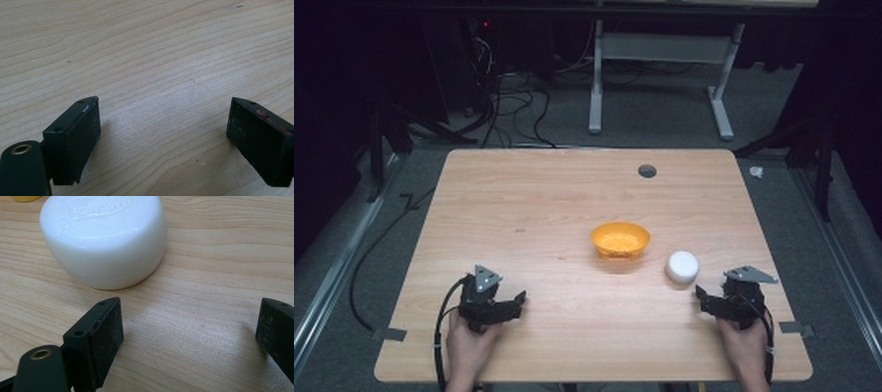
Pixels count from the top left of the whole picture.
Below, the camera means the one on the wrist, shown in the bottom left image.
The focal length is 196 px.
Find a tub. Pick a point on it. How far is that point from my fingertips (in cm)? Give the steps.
Where the fingertips would meet: at (188, 314), depth ≈ 11.2 cm
Tub: at (104, 238), depth ≈ 9.0 cm
Forward = object depth - fingertip depth = 9.0 - 11.2 = -2.2 cm
Right of the fingertips ≈ -4.1 cm
Down from the fingertips ≈ -3.7 cm
Distance = √(forward² + right² + down²) = √((-2.2)² + (-4.1)² + (-3.7)²) = 5.9 cm
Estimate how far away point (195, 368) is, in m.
0.097
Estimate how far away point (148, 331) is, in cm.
10.6
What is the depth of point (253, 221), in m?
0.148
